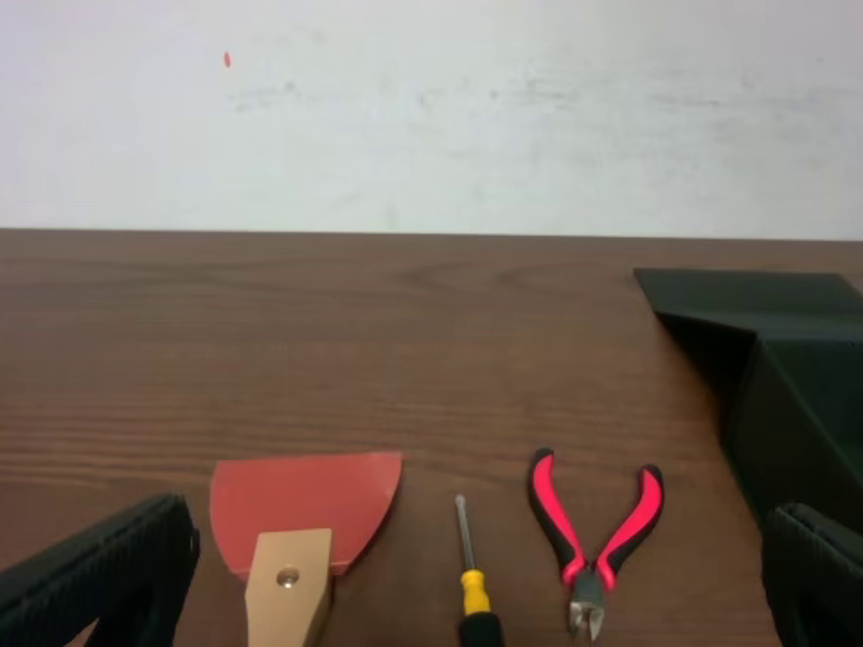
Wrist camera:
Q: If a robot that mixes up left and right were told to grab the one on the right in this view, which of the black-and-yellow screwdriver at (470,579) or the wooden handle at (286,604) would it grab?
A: the wooden handle
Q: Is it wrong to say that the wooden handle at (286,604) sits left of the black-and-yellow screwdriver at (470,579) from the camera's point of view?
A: no
